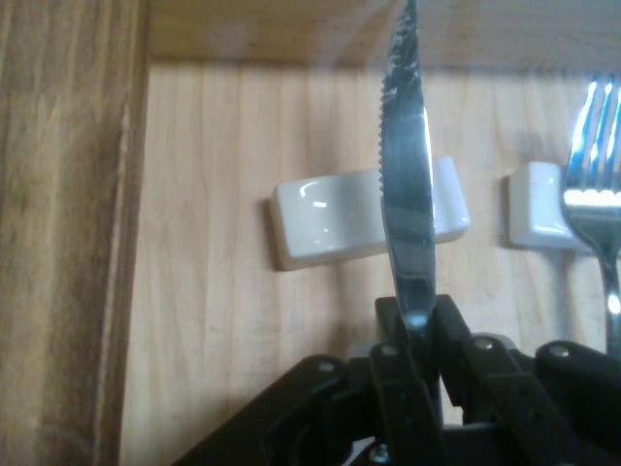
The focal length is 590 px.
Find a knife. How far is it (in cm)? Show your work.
Location: (404, 145)
Edges: (382, 175), (431, 173)
Span in the image = sqrt((431 - 382)**2 + (175 - 173)**2) = 49 px
Actual span ~ 1.3 cm
Distance = focal length * actual span / span in the image = 590 * 1.3 / 49 = 15.7 cm
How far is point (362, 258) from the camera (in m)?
0.244
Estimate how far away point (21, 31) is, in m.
0.135
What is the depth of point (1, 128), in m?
0.128
